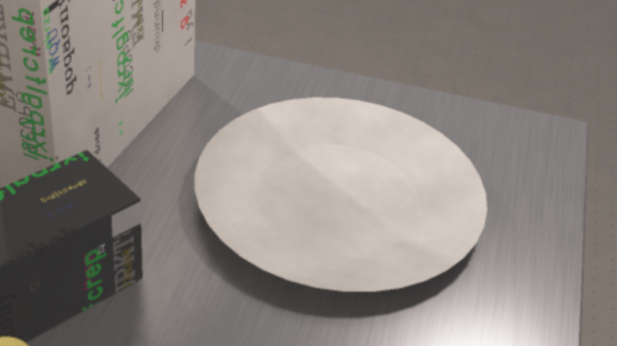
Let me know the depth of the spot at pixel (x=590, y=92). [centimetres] 226.5 centimeters.
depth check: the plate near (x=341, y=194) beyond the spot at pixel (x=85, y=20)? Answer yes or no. Yes.
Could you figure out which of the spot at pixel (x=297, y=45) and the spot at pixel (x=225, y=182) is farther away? The spot at pixel (x=297, y=45).
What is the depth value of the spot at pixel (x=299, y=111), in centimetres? 78.2 centimeters.
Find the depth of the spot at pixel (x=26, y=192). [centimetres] 59.2 centimeters.
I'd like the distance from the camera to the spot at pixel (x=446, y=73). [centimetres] 227.6 centimeters.
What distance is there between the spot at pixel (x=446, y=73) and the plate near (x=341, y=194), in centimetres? 160.0 centimeters.
